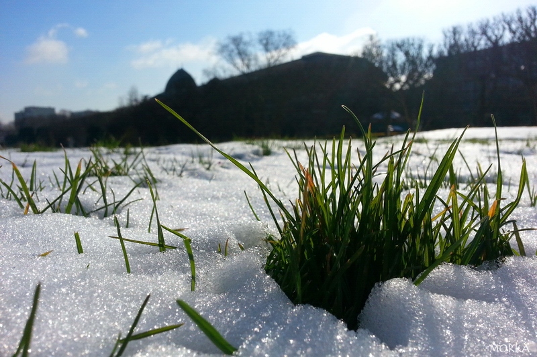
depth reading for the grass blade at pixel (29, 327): 9 inches
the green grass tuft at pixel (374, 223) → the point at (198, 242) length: 5 inches
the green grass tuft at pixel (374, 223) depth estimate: 13 inches
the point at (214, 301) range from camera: 11 inches
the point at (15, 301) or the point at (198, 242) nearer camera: the point at (15, 301)
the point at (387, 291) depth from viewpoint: 11 inches
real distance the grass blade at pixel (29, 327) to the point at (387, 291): 7 inches
